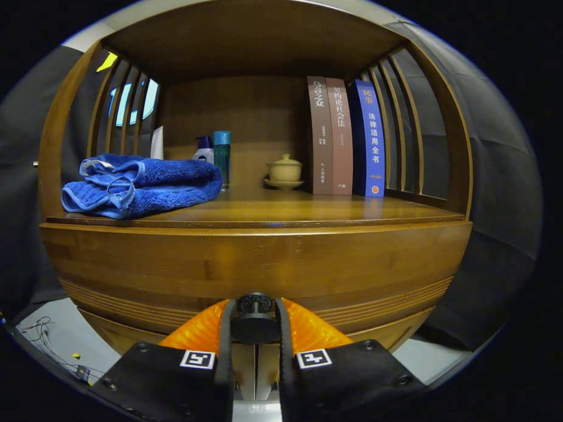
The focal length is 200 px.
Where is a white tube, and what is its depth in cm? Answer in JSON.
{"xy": [157, 143], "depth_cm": 37.9}
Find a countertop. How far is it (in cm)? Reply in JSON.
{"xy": [289, 211], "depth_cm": 18.8}
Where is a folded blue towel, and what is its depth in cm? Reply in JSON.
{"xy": [140, 185], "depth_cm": 17.0}
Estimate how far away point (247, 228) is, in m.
0.154
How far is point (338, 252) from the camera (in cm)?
14.9
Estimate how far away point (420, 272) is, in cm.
15.0
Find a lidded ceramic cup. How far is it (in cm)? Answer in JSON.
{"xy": [284, 171], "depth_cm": 38.3}
